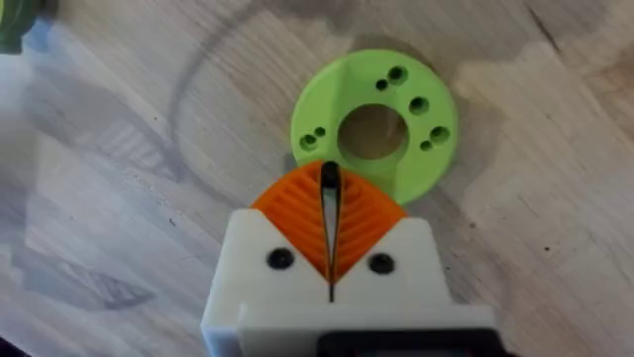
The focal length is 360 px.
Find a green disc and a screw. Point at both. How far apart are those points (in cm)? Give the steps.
Green disc: pixel (436, 158), depth ≈ 19.3 cm
Screw: pixel (329, 178), depth ≈ 18.2 cm
Gap in the image plane ≈ 5.8 cm
Depth gap = 19.3 − 18.2 = 1.1 cm
Straight-line distance = √(gap in the image plane² + depth gap²) = √(5.8² + 1.1²) = 5.9 cm
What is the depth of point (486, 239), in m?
0.231
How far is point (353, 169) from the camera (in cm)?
20.9
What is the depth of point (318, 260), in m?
0.146
